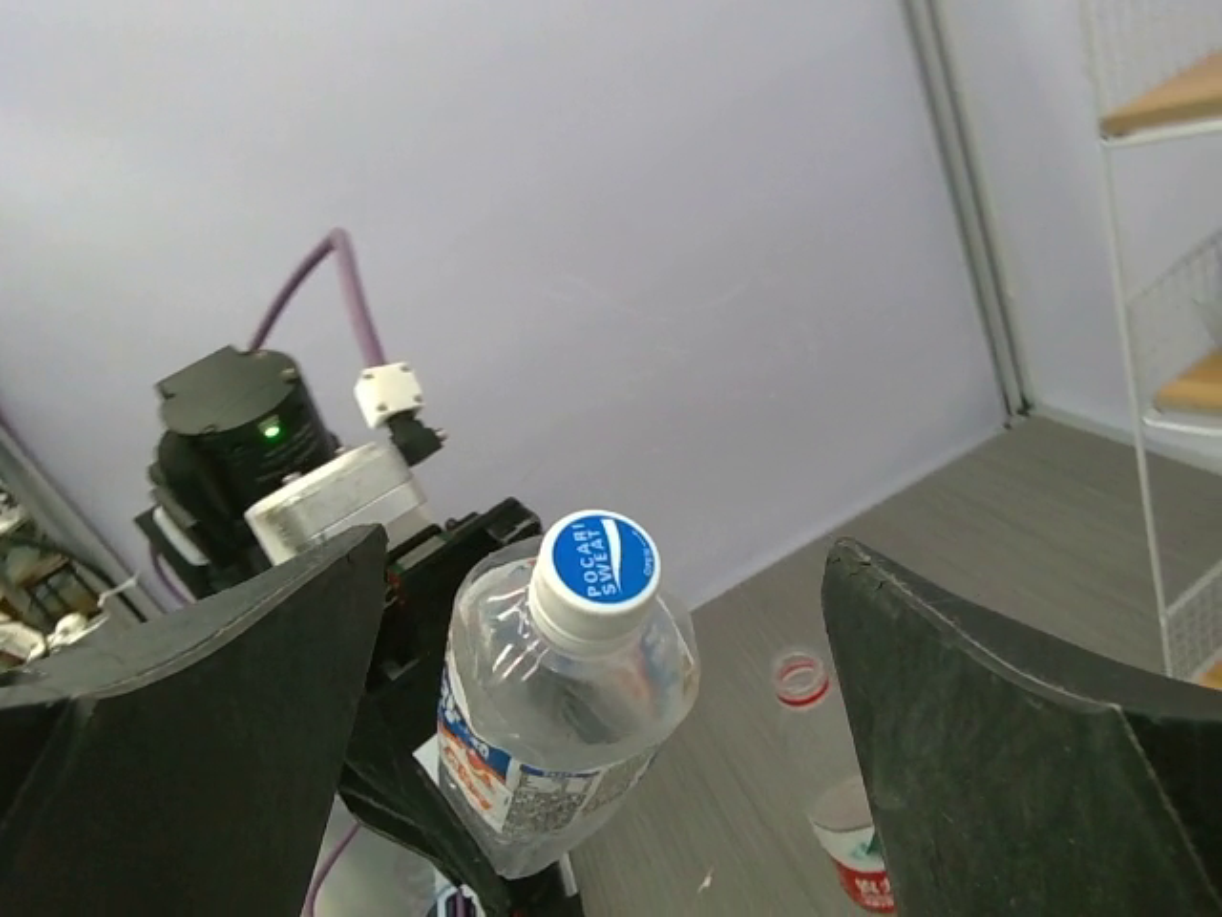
The distance between the lens and the blue-white label at (604, 558) is 17.9 centimeters.
The blue-white label at (604, 558) is roughly 2.5 centimeters across.
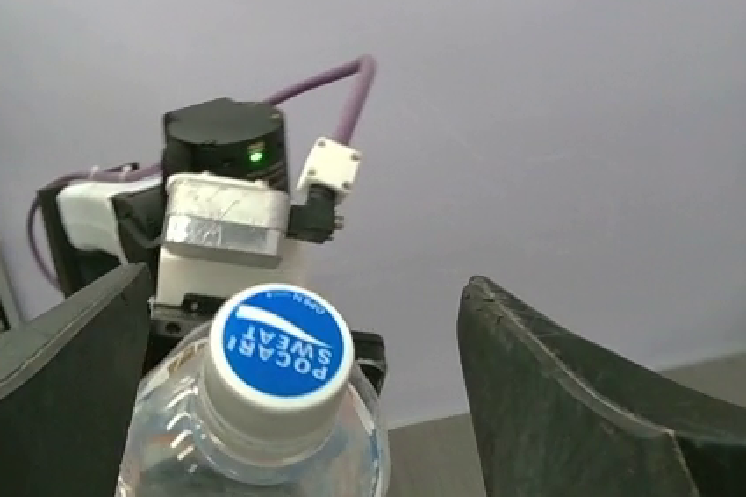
The distance between the lens and the blue-white label at (285, 341) is 13.6 centimeters.
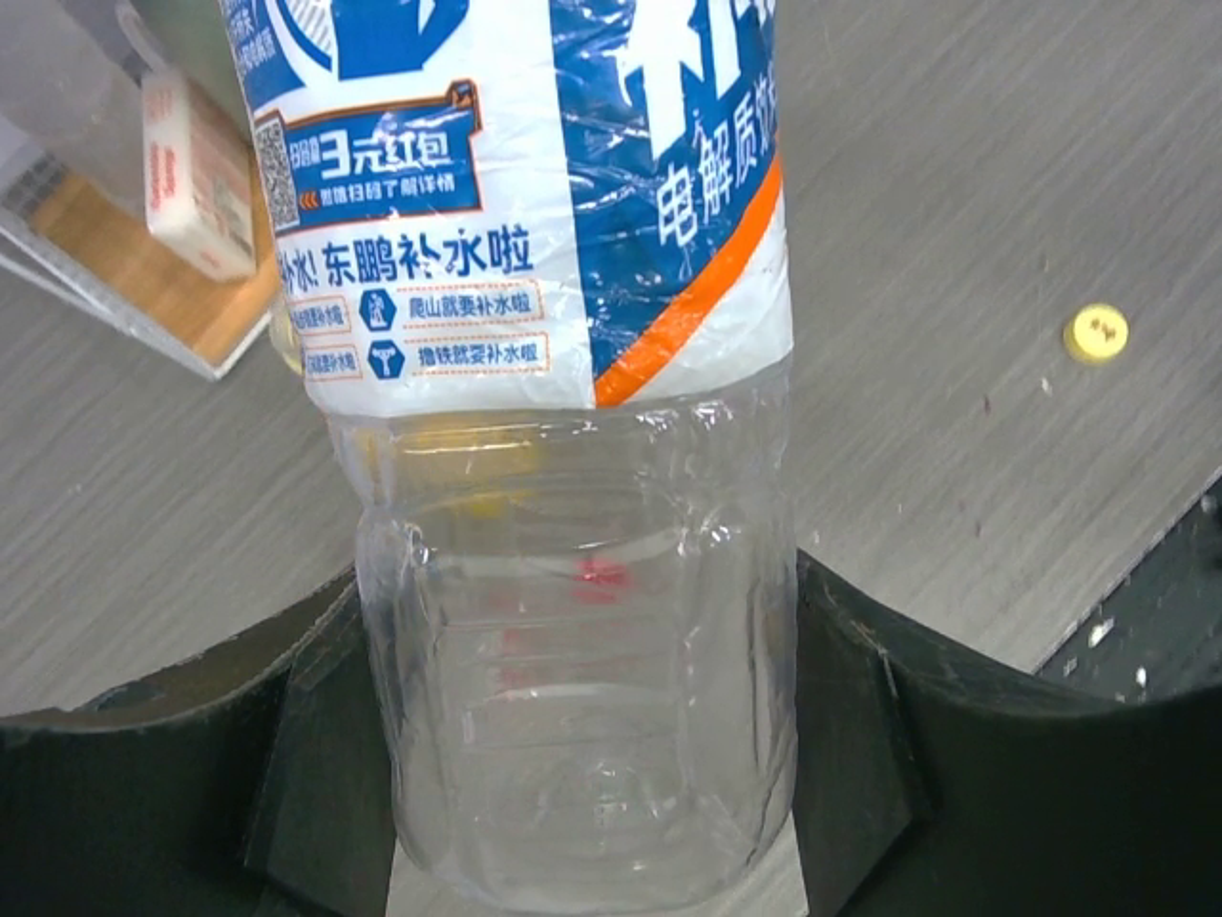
The distance between the lens and the yellow cap at (1096, 335) is 41.7 centimeters.
